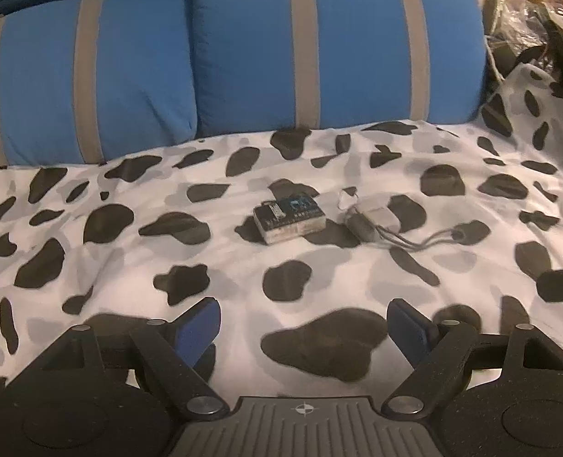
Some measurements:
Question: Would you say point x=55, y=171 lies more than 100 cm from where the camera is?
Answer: no

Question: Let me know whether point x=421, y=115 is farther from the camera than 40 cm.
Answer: yes

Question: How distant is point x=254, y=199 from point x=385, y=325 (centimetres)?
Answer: 23.9

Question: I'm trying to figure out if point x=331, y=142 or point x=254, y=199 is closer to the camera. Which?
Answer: point x=254, y=199

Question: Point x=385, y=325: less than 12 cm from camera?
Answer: no

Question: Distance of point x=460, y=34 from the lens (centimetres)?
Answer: 53.2

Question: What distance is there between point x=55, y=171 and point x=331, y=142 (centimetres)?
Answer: 50.2

